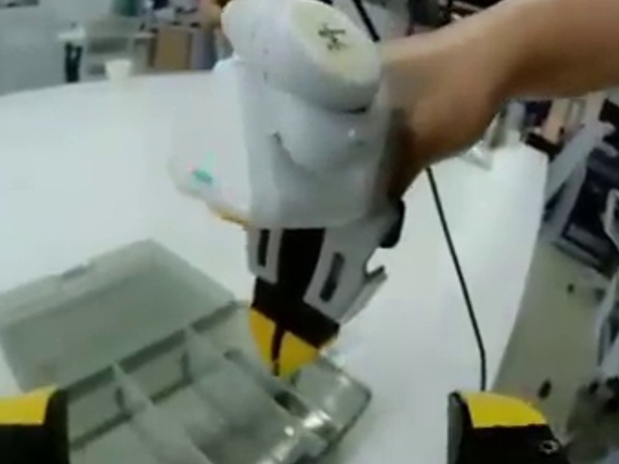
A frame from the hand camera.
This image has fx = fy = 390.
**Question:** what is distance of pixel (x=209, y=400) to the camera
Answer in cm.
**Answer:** 24.1 centimeters

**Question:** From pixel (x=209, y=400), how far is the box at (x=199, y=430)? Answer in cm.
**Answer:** 2.5 centimeters

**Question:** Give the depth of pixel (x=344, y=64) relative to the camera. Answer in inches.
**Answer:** 3.7 inches

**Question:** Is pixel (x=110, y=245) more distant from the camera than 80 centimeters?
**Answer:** No

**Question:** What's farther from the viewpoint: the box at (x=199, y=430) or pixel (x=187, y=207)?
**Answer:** Pixel (x=187, y=207)

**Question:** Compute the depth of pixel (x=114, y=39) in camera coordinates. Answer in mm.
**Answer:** 2444 millimeters

